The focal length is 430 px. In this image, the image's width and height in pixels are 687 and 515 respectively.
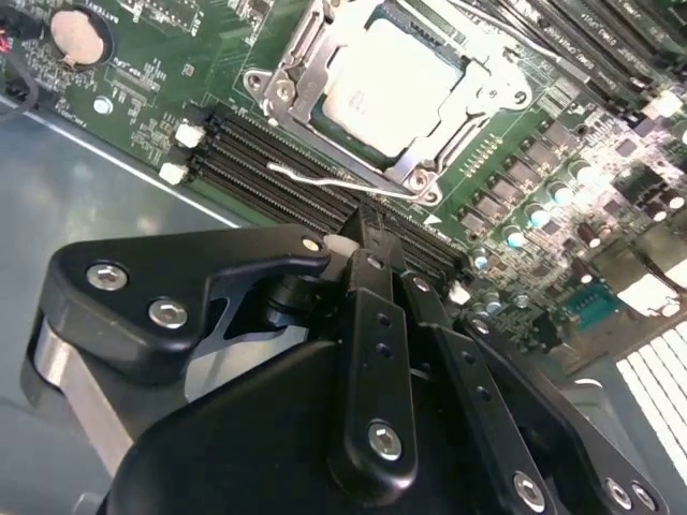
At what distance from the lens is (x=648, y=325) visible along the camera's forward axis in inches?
7.88

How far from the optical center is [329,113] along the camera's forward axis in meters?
0.173

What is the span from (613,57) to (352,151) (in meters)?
0.107

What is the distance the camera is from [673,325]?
0.191 m

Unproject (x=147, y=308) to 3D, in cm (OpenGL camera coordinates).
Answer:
(-3.1, -0.9, -6.9)

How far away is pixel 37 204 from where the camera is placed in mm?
190

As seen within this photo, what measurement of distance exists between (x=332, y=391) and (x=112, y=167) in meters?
0.166

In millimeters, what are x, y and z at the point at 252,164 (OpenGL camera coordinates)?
(-41, 42, -196)

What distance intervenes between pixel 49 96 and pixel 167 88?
0.054 meters

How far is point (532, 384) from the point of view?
3.95 inches

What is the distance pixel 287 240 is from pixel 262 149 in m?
0.100

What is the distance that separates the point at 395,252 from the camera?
136 millimetres

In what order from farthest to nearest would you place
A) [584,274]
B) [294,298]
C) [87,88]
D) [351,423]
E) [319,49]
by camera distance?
[584,274] > [87,88] > [319,49] > [294,298] > [351,423]

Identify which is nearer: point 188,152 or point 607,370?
point 188,152

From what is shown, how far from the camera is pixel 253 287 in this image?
0.105 meters

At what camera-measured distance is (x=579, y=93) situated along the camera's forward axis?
0.170 metres

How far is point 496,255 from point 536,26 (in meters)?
0.105

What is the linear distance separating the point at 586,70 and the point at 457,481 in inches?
6.43

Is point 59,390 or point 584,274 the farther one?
point 584,274

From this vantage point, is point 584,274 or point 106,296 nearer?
point 106,296

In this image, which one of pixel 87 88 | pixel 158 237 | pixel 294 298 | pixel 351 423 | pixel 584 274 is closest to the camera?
pixel 351 423

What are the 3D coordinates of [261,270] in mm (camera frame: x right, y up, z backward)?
(-18, -3, -95)

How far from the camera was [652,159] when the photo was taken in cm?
18.4
